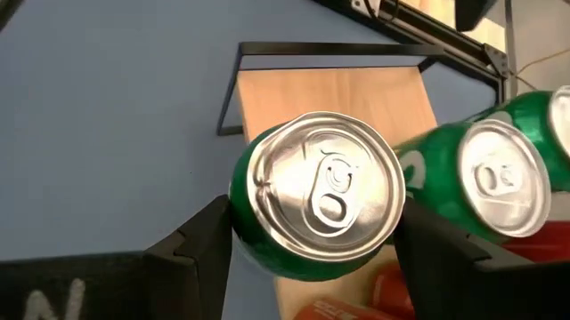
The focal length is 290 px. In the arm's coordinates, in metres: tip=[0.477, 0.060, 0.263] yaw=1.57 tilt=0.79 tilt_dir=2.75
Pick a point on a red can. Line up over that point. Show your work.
Red can: at (323, 307)
Spot straight below the gripper: (315, 209)
Offset right in the image ≈ 0.053 m
Offset up in the image ≈ -0.046 m
Image right, in the arm's axes = (cos(yaw), sin(yaw)) = (cos(1.57), sin(1.57)) = (0.001, 1.000)
Image up, in the arm's axes = (-sin(yaw), cos(yaw)) = (-1.000, 0.001)
Move = offset right × image right + offset up × image up = 0.053 × (0.001, 1.000) + (-0.046) × (-1.000, 0.001) = (0.046, 0.053) m
Goal = tip + move = (0.477, 0.060) + (0.046, 0.053) = (0.523, 0.113) m
Distance to move = √(0.046² + 0.053²) = 0.070 m
Lined up before the move (within 0.02 m)? 0.070 ≥ 0.02, so no
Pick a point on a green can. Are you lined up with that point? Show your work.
Green can: at (537, 111)
Spot straight below the gripper: (315, 209)
Offset right in the image ≈ 0.146 m
Offset up in the image ≈ 0.067 m
Image right, in the arm's axes = (cos(yaw), sin(yaw)) = (cos(1.57), sin(1.57)) = (0.001, 1.000)
Image up, in the arm's axes = (-sin(yaw), cos(yaw)) = (-1.000, 0.001)
Move = offset right × image right + offset up × image up = 0.146 × (0.001, 1.000) + 0.067 × (-1.000, 0.001) = (-0.067, 0.146) m
Goal = tip + move = (0.477, 0.060) + (-0.067, 0.146) = (0.410, 0.206) m
Distance to move = √((-0.067)² + 0.146²) = 0.161 m
Lined up (within 0.02 m)? 0.161 ≥ 0.02, so no
